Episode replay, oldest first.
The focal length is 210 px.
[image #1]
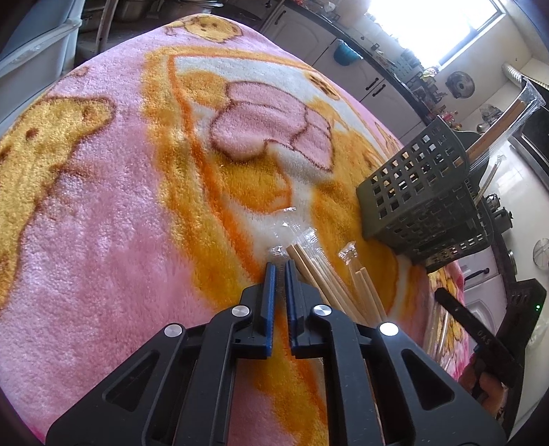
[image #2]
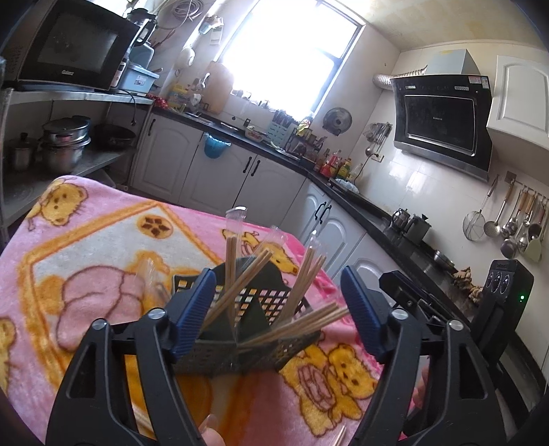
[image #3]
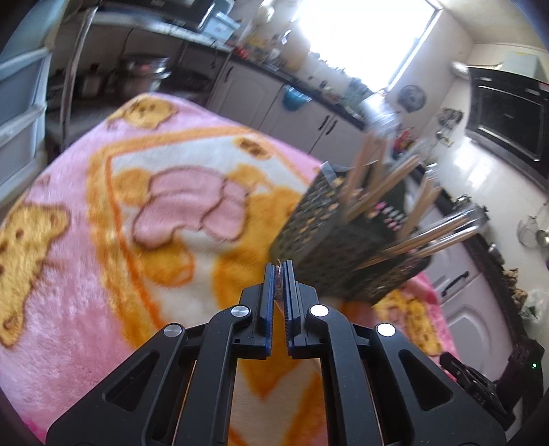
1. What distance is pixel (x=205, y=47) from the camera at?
1072 mm
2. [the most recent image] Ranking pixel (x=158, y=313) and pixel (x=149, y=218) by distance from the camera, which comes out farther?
pixel (x=149, y=218)
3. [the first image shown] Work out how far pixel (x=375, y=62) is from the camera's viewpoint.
964 mm
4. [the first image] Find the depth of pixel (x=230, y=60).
218 mm
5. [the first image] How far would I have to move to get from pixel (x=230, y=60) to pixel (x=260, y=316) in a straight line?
290 mm
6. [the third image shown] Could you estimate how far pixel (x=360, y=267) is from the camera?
206 mm
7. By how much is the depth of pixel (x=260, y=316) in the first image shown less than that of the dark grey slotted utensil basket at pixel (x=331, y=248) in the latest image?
101 mm
